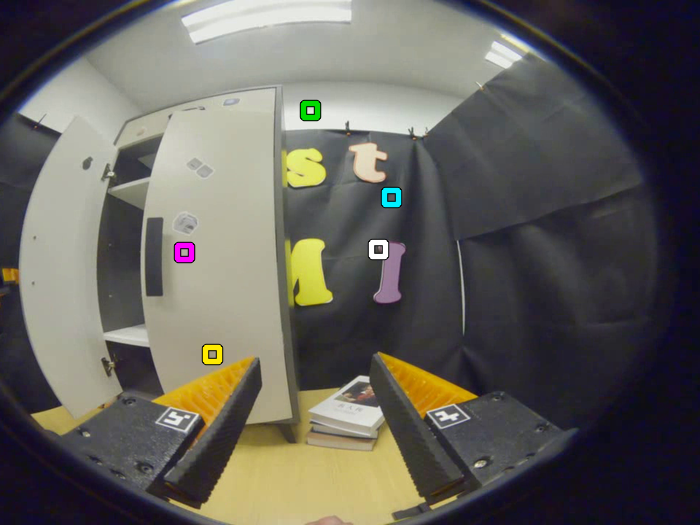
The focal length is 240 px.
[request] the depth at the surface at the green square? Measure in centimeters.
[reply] Around 109.9 cm.
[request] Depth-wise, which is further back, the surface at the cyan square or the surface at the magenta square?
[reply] The surface at the cyan square.
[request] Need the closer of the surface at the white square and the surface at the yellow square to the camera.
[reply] The surface at the yellow square.
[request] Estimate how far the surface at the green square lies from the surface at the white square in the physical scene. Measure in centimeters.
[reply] Around 102.0 cm.
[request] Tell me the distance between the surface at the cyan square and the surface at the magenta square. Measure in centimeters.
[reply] Around 87.4 cm.
